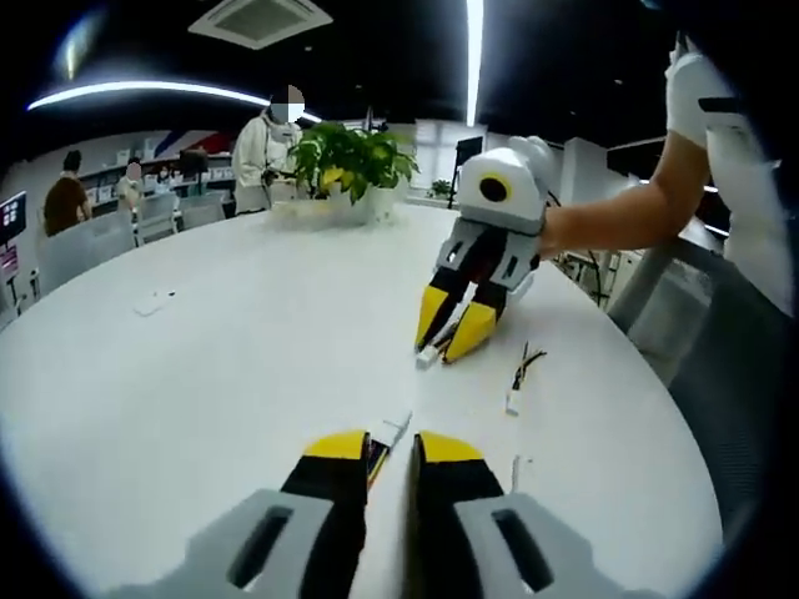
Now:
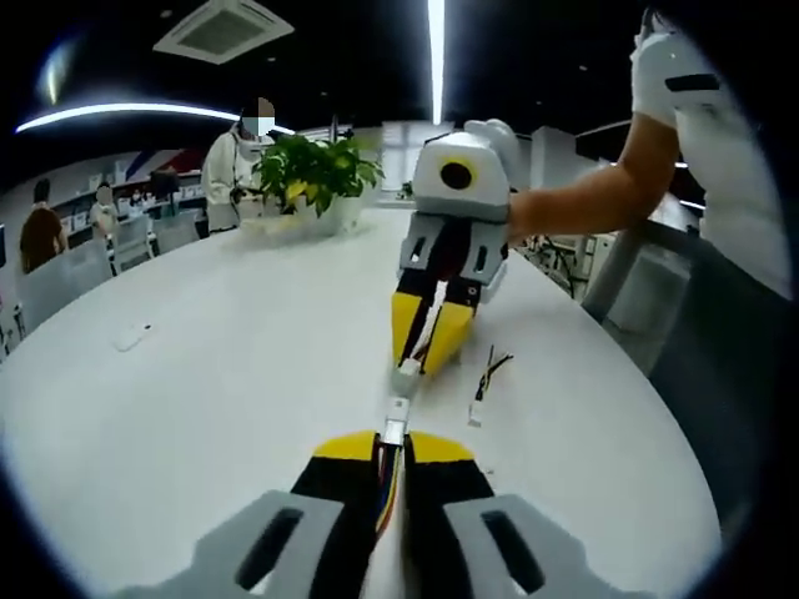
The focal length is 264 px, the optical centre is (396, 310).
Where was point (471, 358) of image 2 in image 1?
[500, 352]
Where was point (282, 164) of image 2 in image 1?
[318, 149]
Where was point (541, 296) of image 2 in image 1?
[568, 301]
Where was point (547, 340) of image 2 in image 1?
[573, 343]
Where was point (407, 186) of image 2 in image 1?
[437, 185]
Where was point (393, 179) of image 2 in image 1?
[424, 176]
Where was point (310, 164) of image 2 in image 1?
[346, 151]
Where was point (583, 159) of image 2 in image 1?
[613, 173]
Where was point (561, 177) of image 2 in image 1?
[591, 190]
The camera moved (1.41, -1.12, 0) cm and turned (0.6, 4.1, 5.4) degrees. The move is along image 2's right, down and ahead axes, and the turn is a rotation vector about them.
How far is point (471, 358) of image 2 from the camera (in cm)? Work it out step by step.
In image 1: (500, 352)
Lens distortion: too large to triangulate
Depth by eye ≈ 21.8 cm
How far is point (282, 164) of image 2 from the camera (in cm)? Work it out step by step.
In image 1: (318, 149)
Lens distortion: too large to triangulate
Depth by eye ≈ 56.6 cm
